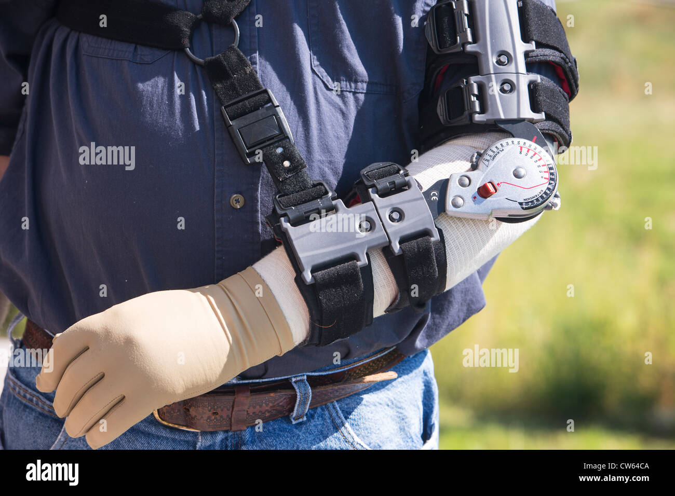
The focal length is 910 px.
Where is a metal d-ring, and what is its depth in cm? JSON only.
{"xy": [202, 60], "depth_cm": 81.5}
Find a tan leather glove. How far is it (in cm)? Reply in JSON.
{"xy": [159, 352], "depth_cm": 76.3}
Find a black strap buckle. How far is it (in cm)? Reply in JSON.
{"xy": [257, 126], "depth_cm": 79.9}
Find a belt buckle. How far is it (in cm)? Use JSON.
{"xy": [171, 424], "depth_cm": 88.0}
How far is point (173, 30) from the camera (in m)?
0.818
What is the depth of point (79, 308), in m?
0.871
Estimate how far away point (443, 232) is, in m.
0.811
